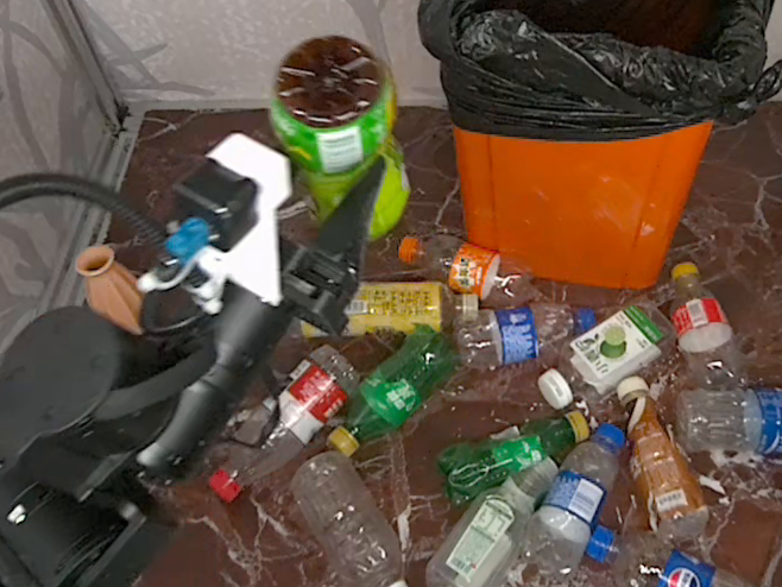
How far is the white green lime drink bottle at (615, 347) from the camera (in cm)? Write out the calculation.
Physical size ~ 11.4 cm
Edges: (573, 375), (657, 319)
Size in the image = sqrt((657 - 573)**2 + (375 - 319)**2) = 101 px
Focal length ~ 870 px
Distance from the camera = focal length * physical size / size in the image = 870 * 11.4 / 101 = 98.2 cm
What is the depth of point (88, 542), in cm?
41.6
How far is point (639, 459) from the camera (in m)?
0.862
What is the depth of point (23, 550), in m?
0.420
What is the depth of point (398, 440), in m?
0.921
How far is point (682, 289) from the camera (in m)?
1.018
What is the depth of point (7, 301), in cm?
103.2
